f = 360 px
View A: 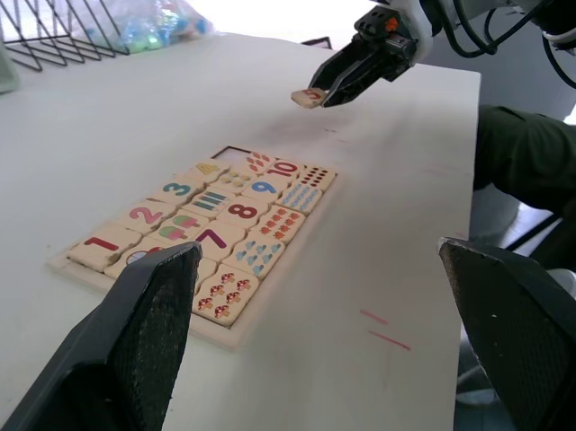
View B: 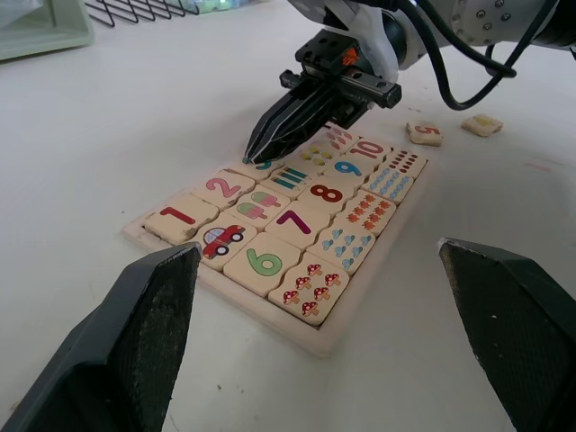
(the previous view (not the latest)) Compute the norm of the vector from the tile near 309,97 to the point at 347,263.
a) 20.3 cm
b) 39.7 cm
a
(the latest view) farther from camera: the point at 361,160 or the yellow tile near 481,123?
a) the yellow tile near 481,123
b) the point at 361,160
a
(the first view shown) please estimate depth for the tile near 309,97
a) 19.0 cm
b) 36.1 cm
b
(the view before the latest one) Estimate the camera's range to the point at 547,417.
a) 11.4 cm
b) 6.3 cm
b
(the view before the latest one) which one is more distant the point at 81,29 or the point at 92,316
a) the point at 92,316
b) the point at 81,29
b
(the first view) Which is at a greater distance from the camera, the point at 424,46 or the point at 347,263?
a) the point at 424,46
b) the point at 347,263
a
